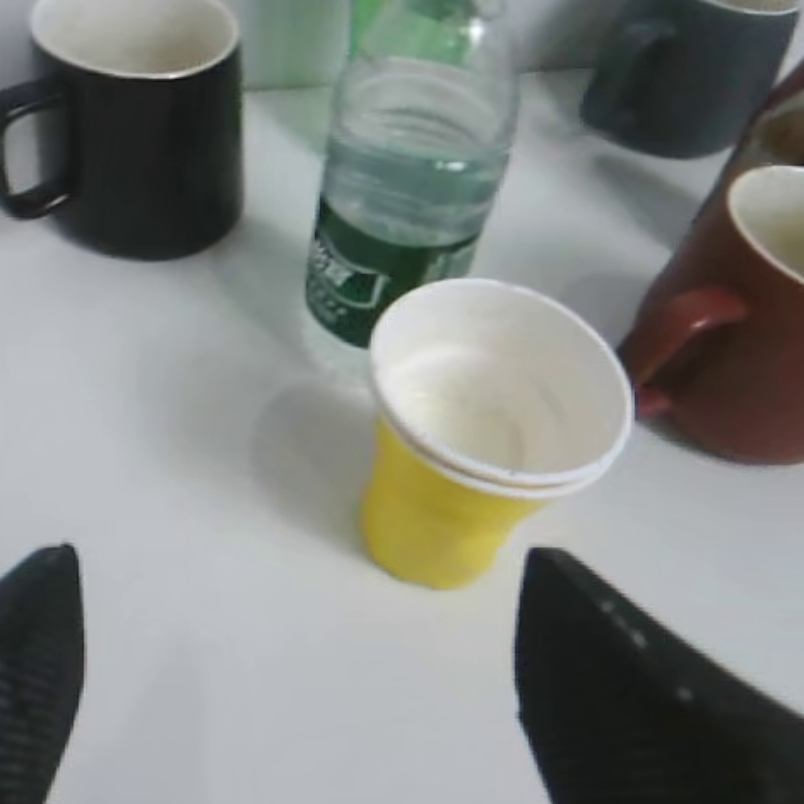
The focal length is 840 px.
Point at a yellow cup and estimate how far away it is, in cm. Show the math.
Position in the image: (483, 428)
Edge pixels: (491, 563), (506, 284)
Size in the image = √((506 − 491)² + (563 − 284)²) = 279 px
Physical size ≈ 8.7 cm
Depth = focal length × physical size / size in the image = 840 × 8.7 / 279 = 26.2 cm
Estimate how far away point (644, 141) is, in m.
0.457
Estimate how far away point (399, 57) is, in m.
0.247
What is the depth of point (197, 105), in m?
0.321
